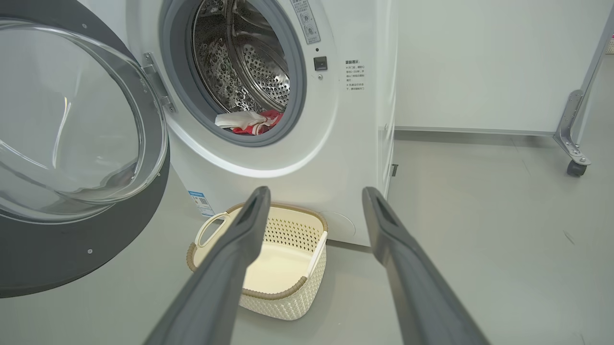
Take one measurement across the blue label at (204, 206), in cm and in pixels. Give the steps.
True span ≈ 9.6 cm
Edges: (195, 191), (210, 216)
Span in the image = √((210 - 195)² + (216 - 191)²) = 29 px
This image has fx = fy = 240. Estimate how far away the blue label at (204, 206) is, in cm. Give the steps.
Depth = focal length · true span / span in the image = 240 · 9.6 / 29 = 79.4 cm
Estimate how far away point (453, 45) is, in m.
0.754
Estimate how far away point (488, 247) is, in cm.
58.7
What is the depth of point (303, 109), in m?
0.449
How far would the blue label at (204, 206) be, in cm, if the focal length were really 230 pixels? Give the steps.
Depth = focal length · true span / span in the image = 230 · 9.6 / 29 = 76.1 cm
